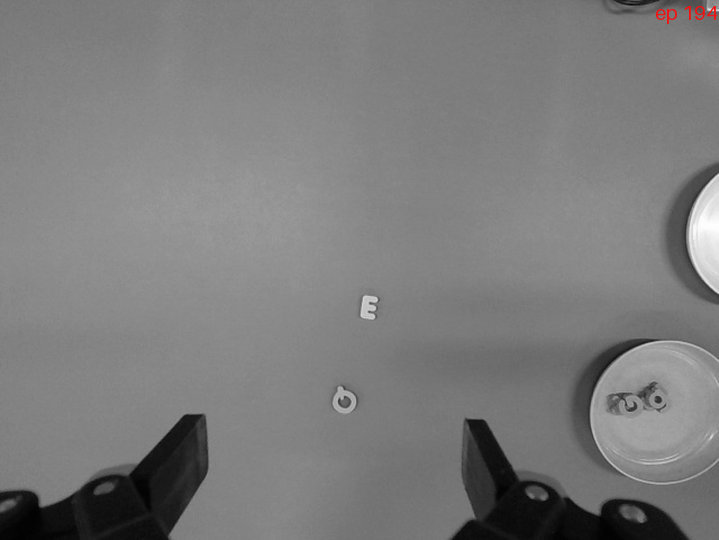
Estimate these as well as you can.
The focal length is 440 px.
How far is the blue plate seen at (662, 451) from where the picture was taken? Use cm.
60.3cm.
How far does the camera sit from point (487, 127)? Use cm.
58.1cm.
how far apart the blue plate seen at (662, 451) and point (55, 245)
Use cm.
89.0cm.
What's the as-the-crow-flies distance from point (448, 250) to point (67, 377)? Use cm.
56.1cm.
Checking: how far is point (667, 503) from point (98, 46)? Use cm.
100.7cm.
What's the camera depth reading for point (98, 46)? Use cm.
57.8cm.
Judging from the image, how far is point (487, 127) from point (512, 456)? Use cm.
45.5cm.
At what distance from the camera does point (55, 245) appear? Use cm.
59.6cm.
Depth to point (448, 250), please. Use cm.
59.2cm.
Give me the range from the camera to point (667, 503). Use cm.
61.2cm.
